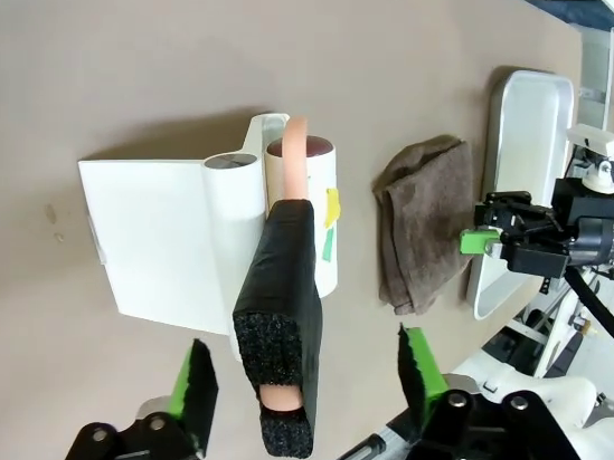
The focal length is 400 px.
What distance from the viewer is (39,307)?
20.4cm

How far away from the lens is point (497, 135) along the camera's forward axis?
44.0 cm

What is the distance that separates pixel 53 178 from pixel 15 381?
0.14 meters

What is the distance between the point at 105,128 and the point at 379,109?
219 mm

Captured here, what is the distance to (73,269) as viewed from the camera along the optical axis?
0.700ft

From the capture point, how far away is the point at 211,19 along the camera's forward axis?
217mm

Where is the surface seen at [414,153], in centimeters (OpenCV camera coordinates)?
(10.0, -7.2, 36.2)

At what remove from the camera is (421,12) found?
32.2 cm

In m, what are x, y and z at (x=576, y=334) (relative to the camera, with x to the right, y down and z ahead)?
(1.983, 0.742, 2.443)

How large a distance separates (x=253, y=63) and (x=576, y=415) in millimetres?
915

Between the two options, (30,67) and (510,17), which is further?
(510,17)

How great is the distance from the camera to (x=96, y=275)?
8.82 inches

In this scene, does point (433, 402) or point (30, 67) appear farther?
point (30, 67)

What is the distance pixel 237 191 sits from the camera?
0.526 feet

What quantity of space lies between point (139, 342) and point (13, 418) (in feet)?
0.37

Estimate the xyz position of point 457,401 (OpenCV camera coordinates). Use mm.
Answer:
(42, 47, 99)

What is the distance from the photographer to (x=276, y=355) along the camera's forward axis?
0.11 m

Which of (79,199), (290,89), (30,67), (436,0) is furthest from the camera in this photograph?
(436,0)

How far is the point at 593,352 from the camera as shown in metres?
3.24

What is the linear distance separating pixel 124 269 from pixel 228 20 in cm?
16.4

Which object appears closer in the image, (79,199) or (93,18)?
(93,18)

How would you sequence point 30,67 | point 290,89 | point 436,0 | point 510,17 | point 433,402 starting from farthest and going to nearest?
point 510,17 → point 436,0 → point 290,89 → point 30,67 → point 433,402

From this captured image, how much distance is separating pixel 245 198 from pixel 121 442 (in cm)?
10.3
